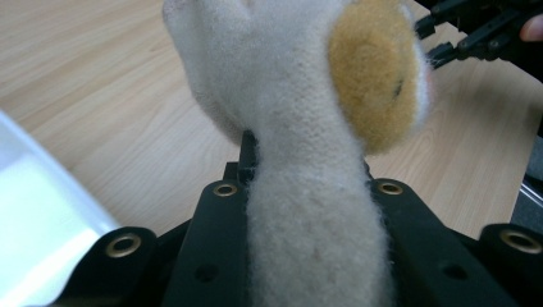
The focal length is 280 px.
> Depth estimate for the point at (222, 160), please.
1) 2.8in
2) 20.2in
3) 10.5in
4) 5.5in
3)
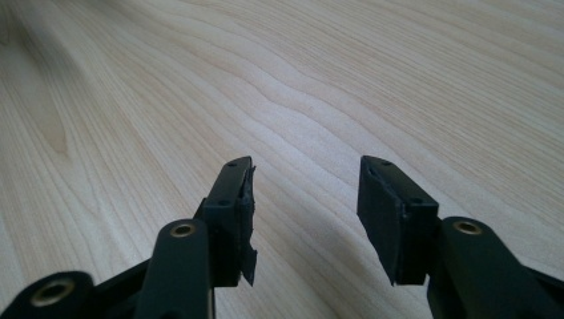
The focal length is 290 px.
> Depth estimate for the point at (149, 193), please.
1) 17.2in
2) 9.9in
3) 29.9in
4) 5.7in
4)
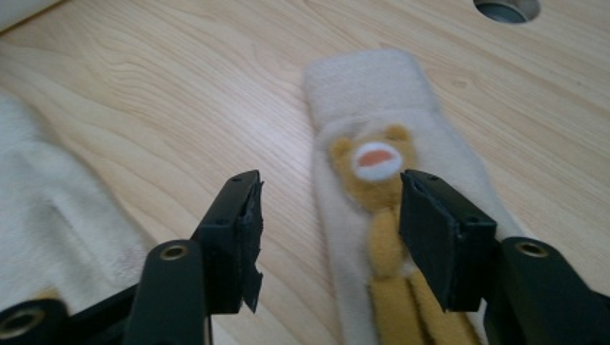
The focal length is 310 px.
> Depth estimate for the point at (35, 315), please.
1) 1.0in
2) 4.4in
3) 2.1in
3)
